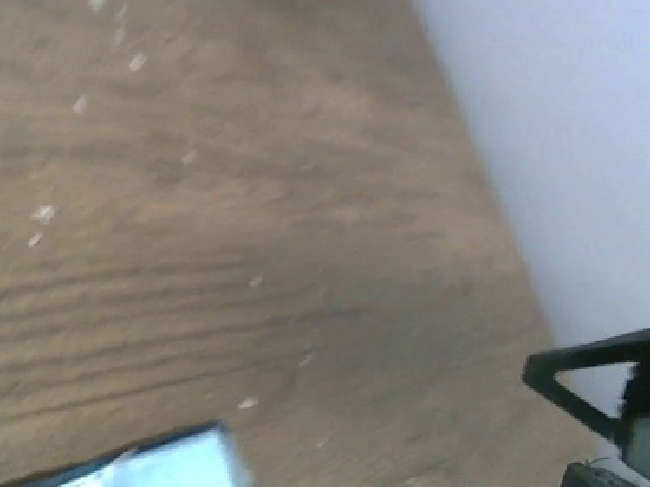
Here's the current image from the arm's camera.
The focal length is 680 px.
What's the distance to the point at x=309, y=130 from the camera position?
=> ~532 mm
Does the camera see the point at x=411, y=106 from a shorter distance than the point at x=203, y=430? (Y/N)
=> N
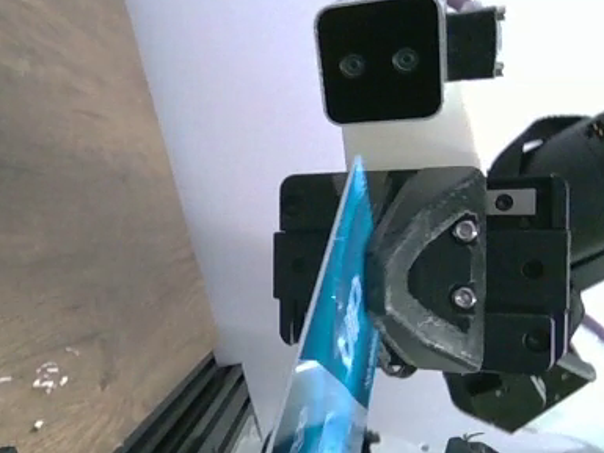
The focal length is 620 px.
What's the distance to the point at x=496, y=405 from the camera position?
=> ~323 mm
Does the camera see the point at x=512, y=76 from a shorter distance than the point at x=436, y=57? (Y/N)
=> N
